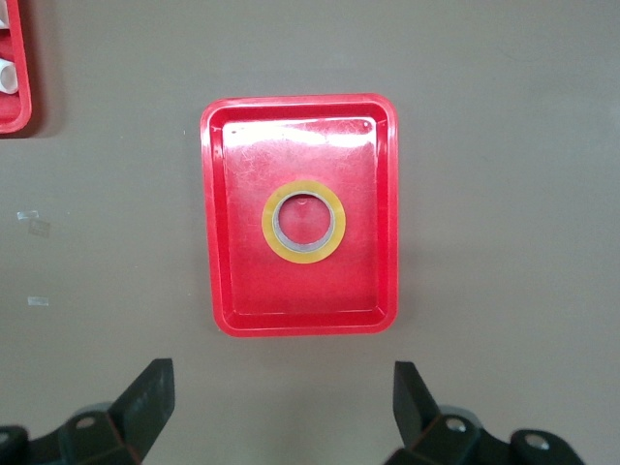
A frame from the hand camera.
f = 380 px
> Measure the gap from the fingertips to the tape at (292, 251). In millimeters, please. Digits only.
345
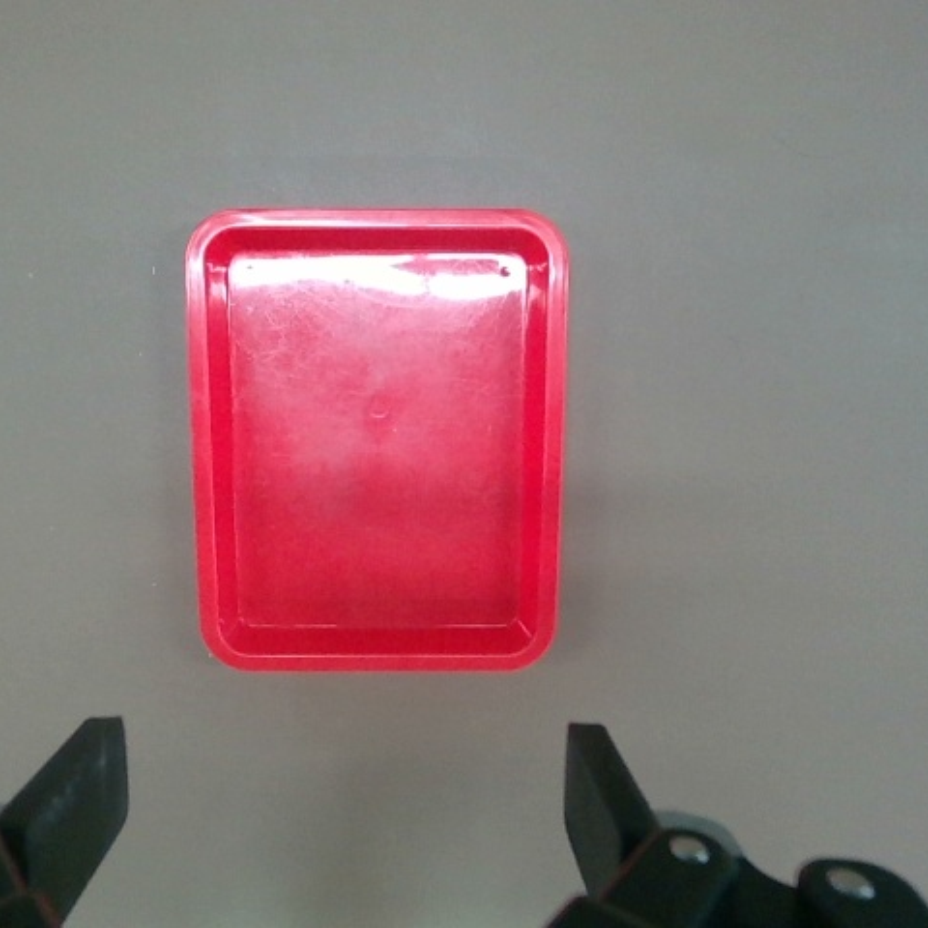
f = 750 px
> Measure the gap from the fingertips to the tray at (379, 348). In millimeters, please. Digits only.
418
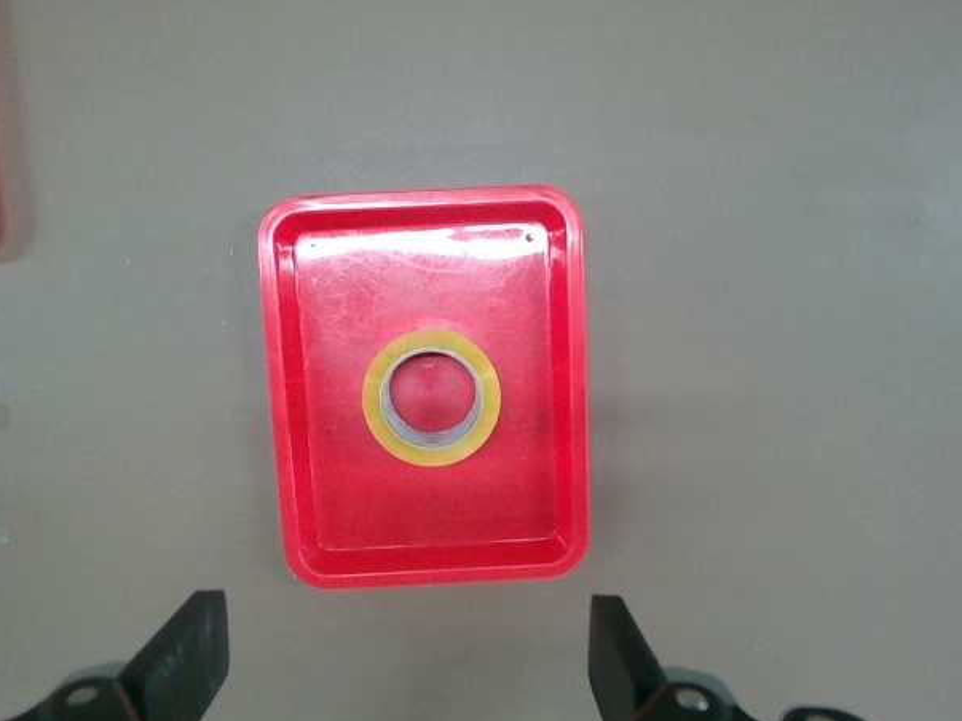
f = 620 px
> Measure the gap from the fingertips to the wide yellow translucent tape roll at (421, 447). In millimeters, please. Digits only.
342
